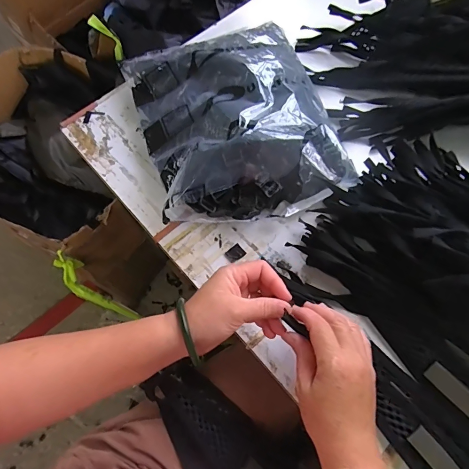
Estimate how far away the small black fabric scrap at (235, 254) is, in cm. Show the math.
Opposite edges: (227, 260), (242, 248)
Physical size ~ 2.5 cm
Size in the image = sqrt((242 - 227)**2 + (260 - 248)**2) = 19 px
Focal length ~ 360 px
Distance from the camera = focal length * physical size / size in the image = 360 * 2.5 / 19 = 47.4 cm
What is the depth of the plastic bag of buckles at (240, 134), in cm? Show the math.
Opposite edges: (161, 214), (352, 161)
Physical size ~ 28.0 cm
Size in the image = sqrt((352 - 161)**2 + (214 - 161)**2) = 198 px
Distance from the camera = focal length * physical size / size in the image = 360 * 28.0 / 198 = 50.9 cm
